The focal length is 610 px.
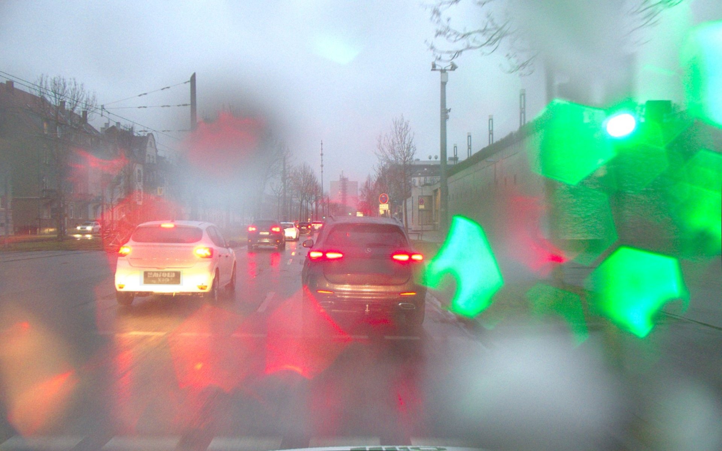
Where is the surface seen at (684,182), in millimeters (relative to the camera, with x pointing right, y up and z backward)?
(15501, 1843, -29622)

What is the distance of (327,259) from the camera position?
27.0ft

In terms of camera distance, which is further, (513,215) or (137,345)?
(513,215)

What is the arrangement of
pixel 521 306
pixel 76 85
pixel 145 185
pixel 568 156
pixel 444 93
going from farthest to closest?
pixel 76 85
pixel 145 185
pixel 568 156
pixel 444 93
pixel 521 306

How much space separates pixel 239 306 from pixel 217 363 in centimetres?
105

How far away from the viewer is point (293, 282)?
8.04 meters

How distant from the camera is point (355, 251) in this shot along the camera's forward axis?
8214 millimetres

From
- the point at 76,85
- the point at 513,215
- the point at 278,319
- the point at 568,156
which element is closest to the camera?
the point at 278,319

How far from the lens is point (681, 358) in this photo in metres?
6.43

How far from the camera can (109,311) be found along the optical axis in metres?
9.92

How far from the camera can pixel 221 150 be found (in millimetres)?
39903

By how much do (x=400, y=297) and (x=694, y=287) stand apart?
7.04 metres

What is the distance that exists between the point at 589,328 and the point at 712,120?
26908 millimetres

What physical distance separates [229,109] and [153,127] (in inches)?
349

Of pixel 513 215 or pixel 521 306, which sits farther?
pixel 513 215

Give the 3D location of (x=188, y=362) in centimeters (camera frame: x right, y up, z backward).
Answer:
(-294, -221, -1003)

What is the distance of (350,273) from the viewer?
819cm

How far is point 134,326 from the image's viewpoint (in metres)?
9.95

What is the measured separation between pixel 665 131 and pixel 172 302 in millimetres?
26997

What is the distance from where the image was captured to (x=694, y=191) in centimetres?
2966

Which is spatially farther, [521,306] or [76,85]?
[76,85]

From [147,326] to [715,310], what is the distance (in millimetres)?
8864

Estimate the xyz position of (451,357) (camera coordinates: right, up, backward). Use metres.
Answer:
(1.12, -1.71, -8.01)
